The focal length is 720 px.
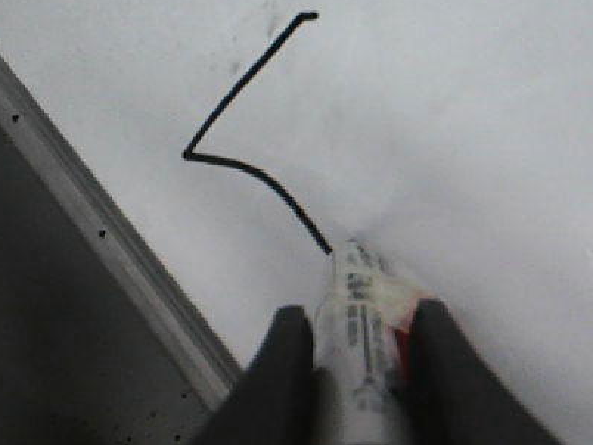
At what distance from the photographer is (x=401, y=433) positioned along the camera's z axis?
0.091m

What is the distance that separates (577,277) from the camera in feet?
0.573

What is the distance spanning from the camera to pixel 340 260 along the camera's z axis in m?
0.179

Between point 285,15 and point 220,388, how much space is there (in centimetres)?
12.2

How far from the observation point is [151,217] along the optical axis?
259mm

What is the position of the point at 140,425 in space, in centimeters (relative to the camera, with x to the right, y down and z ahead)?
(-22.7, 29.7, 112.7)

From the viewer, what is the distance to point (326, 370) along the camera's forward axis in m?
0.107

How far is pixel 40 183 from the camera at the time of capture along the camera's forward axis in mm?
283

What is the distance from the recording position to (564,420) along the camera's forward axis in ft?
0.602

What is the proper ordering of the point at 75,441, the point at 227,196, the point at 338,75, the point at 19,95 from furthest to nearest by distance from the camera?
the point at 75,441 → the point at 19,95 → the point at 227,196 → the point at 338,75

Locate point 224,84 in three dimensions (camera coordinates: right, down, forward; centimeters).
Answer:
(-2.3, -4.4, 23.0)

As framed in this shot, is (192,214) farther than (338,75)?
Yes

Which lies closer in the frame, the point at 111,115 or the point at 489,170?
the point at 489,170

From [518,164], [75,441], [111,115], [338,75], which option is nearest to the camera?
[518,164]

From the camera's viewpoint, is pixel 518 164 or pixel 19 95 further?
pixel 19 95

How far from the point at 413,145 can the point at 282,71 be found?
49 millimetres

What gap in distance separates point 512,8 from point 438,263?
7.0 centimetres

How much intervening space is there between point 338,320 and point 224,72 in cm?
12.6

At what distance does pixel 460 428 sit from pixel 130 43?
0.675 ft

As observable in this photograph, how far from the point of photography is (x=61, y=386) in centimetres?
116.6

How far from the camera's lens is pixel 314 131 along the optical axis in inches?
8.41

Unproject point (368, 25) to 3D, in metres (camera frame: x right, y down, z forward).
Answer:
(0.020, -0.055, 0.197)

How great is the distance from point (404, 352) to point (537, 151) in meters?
0.081
